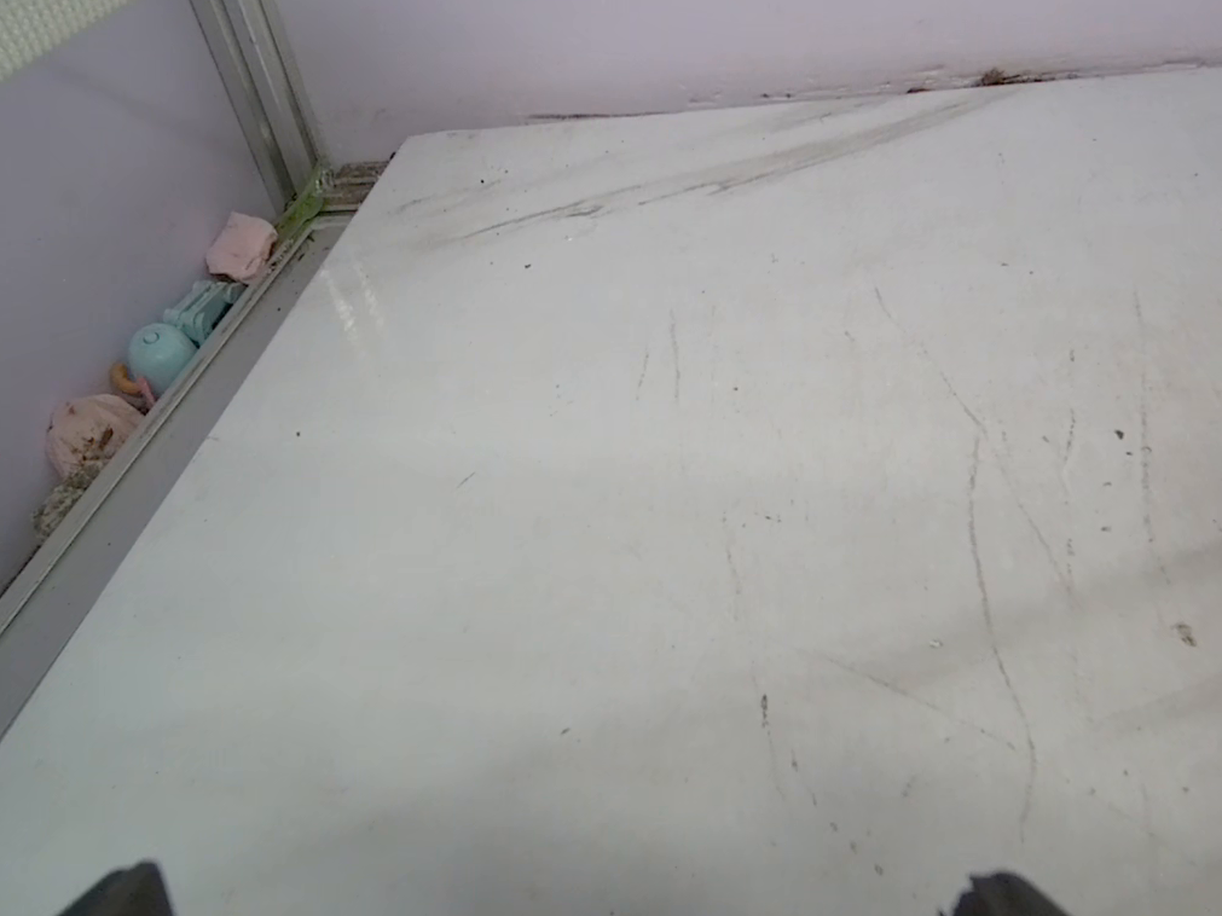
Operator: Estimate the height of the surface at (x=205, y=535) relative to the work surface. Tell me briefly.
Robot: Its height is 0.0 centimeters.
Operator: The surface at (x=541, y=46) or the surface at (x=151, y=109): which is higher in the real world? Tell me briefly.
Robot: The surface at (x=151, y=109) is higher.
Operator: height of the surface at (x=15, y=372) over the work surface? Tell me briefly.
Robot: Its height is 1.7 centimeters.
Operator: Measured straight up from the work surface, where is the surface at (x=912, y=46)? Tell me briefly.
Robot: It's 1.8 centimeters up.
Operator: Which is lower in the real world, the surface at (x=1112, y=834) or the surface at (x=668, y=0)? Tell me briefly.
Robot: It's the surface at (x=1112, y=834).
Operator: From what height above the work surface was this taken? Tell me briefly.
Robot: The camera is at 18.0 centimeters.
